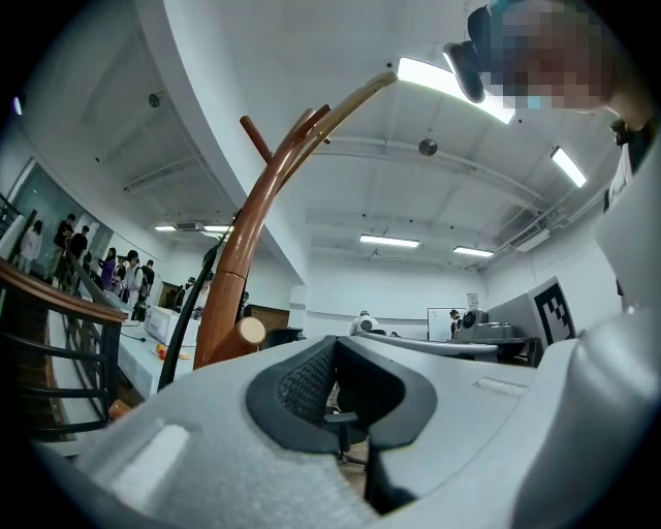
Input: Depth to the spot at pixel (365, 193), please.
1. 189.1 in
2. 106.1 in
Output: 2
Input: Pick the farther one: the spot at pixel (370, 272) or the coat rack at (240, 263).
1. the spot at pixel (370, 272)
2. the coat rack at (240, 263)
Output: 1
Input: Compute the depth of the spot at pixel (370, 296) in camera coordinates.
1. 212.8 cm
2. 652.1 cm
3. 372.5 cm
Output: 3
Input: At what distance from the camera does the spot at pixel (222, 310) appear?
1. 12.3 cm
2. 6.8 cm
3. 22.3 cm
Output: 1
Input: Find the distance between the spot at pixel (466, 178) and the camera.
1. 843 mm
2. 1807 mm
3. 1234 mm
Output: 2
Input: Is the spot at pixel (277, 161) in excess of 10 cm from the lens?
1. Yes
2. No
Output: 1
